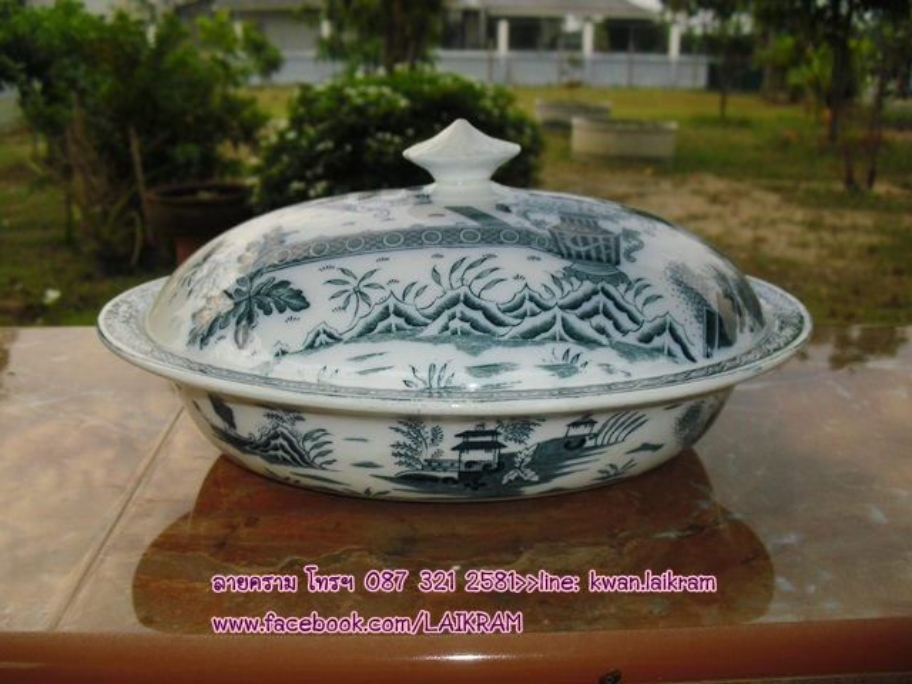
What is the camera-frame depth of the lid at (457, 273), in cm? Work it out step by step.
Edges: (144, 320), (766, 316)
Real span across the view ≈ 26.4 cm
Span in pixels = √((766 − 144)² + (320 − 316)²) = 622 px
Focal length ≈ 950 px
Distance from the camera = focal length × real span / span in pixels = 950 × 26.4 / 622 = 40.3 cm
